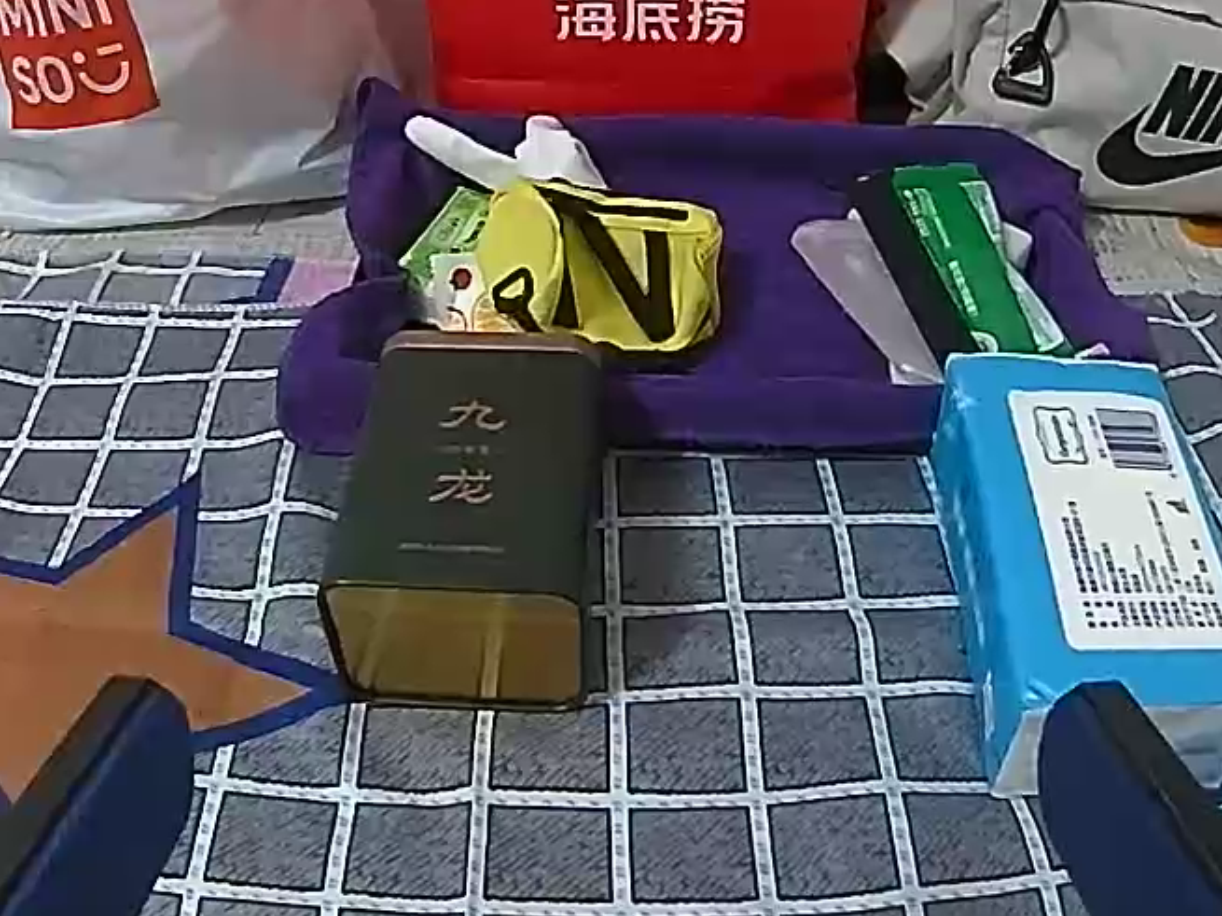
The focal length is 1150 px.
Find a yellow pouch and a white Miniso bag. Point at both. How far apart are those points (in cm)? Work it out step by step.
Yellow pouch: pixel (566, 258), depth ≈ 46.5 cm
White Miniso bag: pixel (131, 23), depth ≈ 46.3 cm
Difference in the image plane ≈ 22.5 cm
Depth difference = 46.5 − 46.3 = 0.2 cm
Total distance = √(difference in the image plane² + depth difference²) = √(22.5² + 0.2²) = 22.5 cm
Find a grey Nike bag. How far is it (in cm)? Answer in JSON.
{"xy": [1198, 64], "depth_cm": 54.9}
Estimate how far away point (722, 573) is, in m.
0.410
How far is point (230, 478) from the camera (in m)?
0.436
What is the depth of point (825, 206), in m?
0.584
